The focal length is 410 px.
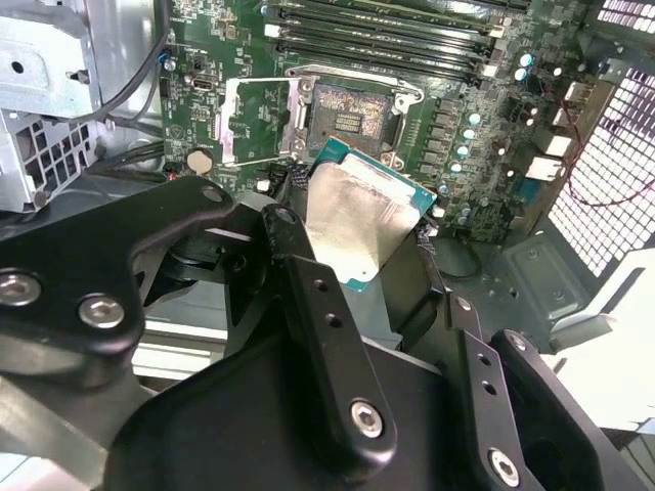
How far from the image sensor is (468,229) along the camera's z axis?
367 mm

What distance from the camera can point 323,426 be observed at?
2.36 inches

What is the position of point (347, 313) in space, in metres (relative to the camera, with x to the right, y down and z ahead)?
(0.004, 0.014, 0.083)

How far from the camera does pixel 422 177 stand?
13.29 inches

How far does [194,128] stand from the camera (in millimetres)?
317

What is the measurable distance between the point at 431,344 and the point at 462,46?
24.2 centimetres

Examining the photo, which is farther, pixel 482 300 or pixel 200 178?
pixel 482 300

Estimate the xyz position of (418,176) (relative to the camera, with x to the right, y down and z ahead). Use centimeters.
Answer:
(7.7, -5.6, 33.7)

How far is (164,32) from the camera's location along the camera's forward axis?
26.3 cm

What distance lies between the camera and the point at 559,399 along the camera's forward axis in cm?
9.4

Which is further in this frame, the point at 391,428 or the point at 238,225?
the point at 238,225

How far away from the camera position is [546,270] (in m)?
0.28

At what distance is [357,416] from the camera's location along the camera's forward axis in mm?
61

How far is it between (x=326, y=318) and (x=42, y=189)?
28.5 centimetres

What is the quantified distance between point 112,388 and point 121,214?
0.117ft

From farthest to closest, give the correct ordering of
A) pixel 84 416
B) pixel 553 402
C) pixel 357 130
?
pixel 357 130, pixel 553 402, pixel 84 416

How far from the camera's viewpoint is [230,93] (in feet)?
0.84

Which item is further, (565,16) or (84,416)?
(565,16)

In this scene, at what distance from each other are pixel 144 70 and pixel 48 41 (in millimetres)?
56

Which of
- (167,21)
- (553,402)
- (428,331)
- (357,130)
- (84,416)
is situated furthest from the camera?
(357,130)

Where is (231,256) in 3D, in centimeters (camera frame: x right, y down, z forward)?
(-2.4, 0.3, 10.6)

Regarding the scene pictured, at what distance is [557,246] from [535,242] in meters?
0.01

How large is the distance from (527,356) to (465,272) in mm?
235
